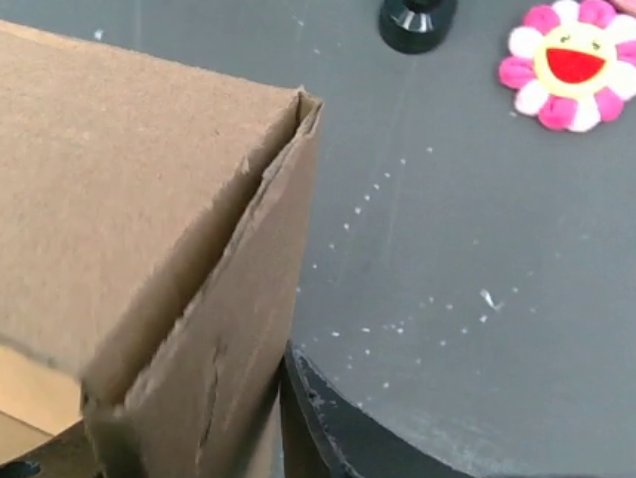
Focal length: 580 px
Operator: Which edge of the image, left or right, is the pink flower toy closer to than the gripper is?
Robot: right
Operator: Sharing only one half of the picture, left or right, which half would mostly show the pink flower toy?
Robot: right
